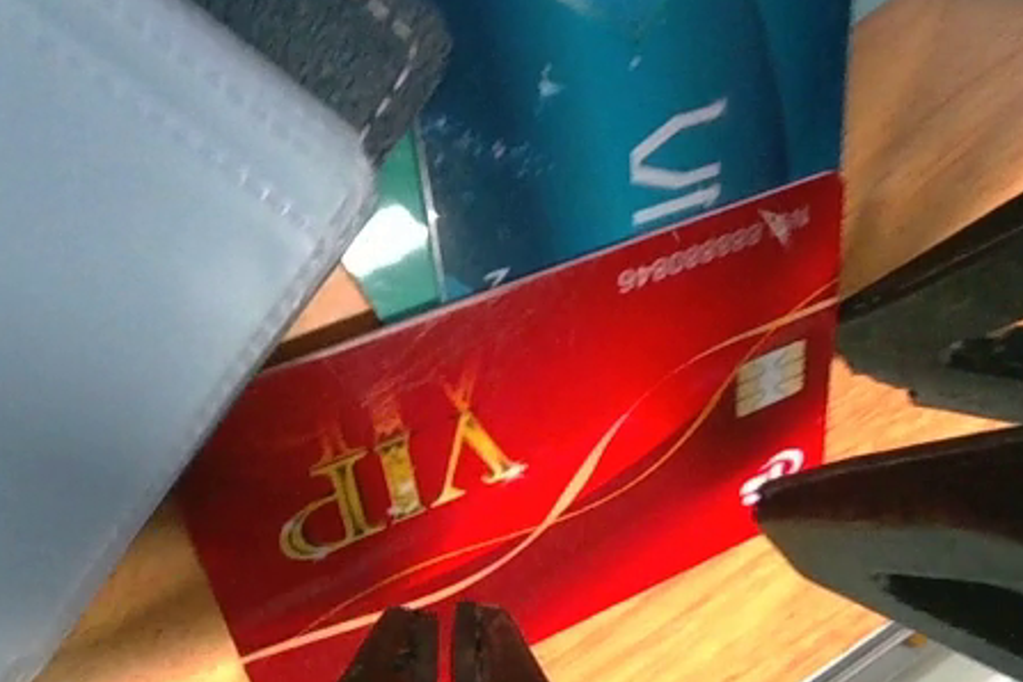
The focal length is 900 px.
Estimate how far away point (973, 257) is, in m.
0.10
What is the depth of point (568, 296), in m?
0.10
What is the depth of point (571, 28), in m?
0.09
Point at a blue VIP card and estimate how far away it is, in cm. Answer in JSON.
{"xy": [646, 69], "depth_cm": 9.2}
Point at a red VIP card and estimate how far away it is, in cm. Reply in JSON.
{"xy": [550, 442], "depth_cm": 10.6}
